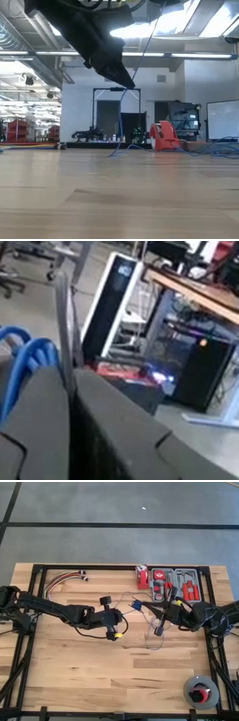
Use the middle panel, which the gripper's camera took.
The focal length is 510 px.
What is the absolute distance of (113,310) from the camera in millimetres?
2706

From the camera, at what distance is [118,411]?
0.082 meters

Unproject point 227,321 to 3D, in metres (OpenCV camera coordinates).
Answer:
(0.690, -0.271, 3.534)

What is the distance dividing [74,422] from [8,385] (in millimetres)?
38

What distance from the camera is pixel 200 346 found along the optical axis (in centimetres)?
352.4

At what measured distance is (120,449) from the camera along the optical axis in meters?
0.071

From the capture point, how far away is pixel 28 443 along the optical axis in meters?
0.069

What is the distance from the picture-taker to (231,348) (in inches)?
138.51

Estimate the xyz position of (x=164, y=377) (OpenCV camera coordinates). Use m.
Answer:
(0.278, 0.105, 3.511)

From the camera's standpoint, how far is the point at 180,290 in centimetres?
343.1

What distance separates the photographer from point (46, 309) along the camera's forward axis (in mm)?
4495

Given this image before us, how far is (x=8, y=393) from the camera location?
11.7cm

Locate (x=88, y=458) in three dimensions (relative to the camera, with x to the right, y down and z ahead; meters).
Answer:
(-0.005, 0.016, 0.083)
